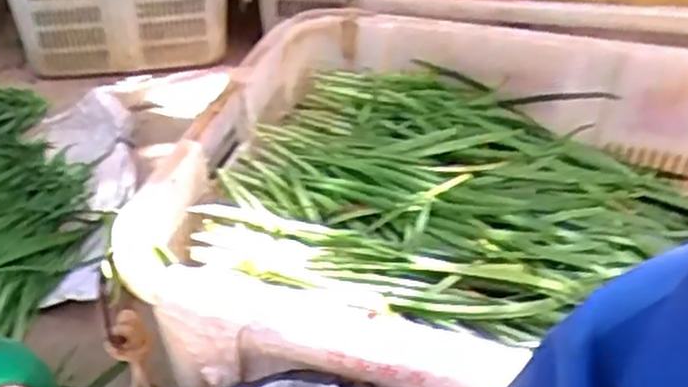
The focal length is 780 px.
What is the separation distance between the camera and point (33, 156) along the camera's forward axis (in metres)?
1.171

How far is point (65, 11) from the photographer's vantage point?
1.373 m

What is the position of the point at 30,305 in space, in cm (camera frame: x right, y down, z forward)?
(-41.4, 14.7, 97.3)

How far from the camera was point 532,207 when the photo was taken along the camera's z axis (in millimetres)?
737

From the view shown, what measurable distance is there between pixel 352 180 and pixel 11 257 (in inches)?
21.27

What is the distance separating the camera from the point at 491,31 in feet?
2.999

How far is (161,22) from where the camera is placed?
1.453 metres

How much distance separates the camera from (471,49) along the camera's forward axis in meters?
0.911

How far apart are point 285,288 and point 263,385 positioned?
0.238 ft

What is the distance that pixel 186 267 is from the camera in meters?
0.573

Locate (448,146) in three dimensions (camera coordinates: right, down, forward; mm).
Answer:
(92, -42, 757)

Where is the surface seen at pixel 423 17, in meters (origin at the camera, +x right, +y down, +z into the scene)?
(0.082, -0.194, 0.921)

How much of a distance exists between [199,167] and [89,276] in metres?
0.401

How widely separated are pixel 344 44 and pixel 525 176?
28.6 cm

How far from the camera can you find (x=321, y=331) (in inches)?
20.76

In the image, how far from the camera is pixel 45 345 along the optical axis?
98.3cm
